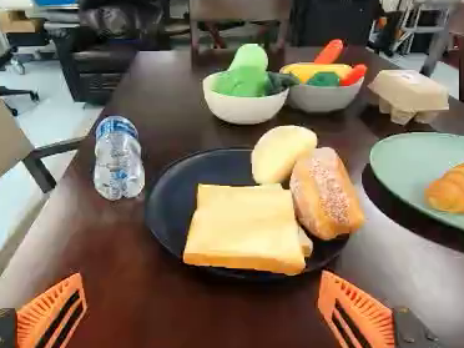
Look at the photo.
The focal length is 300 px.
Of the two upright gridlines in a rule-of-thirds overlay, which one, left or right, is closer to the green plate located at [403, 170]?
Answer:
Right.
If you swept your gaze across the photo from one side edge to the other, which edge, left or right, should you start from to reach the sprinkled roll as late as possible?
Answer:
Left.
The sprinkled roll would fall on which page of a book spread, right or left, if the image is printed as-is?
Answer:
Right.
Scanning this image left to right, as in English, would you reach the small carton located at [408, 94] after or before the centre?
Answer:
After.
